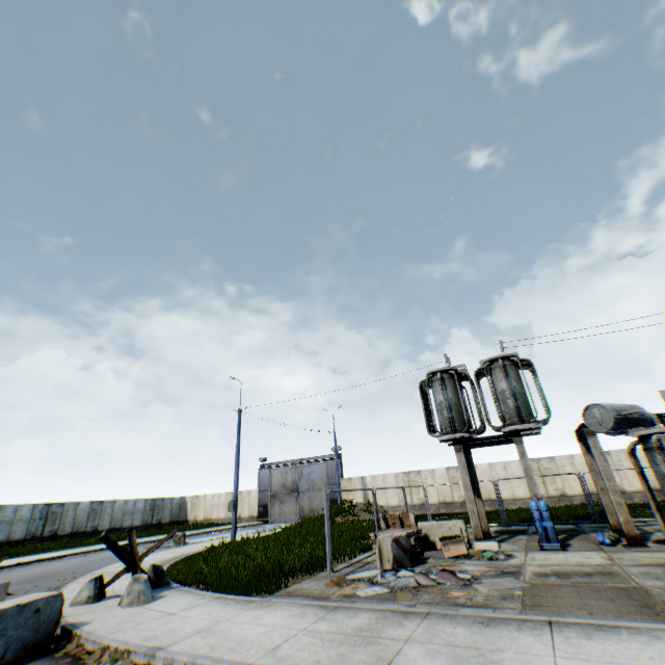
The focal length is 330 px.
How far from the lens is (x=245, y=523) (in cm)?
3709

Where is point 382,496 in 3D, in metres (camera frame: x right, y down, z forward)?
(4.89, 15.87, 32.25)

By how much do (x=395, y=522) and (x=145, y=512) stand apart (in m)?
38.8

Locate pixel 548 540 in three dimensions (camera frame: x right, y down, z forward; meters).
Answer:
(6.86, 6.63, 10.59)

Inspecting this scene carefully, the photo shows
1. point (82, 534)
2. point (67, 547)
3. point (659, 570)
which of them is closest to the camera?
point (659, 570)

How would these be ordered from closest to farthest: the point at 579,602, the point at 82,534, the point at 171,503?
the point at 579,602, the point at 82,534, the point at 171,503

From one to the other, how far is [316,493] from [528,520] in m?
22.6

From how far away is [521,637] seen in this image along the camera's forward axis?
478cm

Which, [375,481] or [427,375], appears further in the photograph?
[375,481]

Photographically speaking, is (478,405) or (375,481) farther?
(375,481)

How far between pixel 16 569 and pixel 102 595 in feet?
45.6

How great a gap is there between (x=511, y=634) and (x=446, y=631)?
94 centimetres

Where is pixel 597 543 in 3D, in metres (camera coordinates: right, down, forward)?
(8.63, 6.87, 10.80)

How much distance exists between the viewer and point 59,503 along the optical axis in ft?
106

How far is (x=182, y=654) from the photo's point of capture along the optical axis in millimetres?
5133

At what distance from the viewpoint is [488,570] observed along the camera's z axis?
8.56 m

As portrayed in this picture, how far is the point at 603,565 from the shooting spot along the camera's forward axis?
819 cm

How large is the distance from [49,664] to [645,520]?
66.3 ft

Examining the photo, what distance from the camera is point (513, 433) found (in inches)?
494

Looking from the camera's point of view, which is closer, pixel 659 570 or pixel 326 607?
pixel 326 607

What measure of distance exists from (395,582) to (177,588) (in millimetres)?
6119

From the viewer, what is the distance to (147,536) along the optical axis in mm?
28875

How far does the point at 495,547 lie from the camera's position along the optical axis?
35.2 ft
